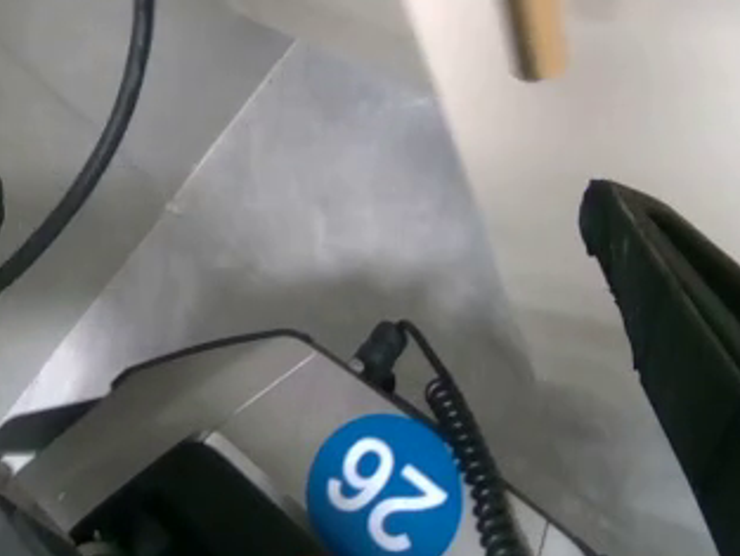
depth of the spot at pixel (36, 401): 84 cm
deeper object, the spot at pixel (185, 197) vs the spot at pixel (145, 476): the spot at pixel (185, 197)
depth reading for the spot at pixel (367, 412): 52 cm
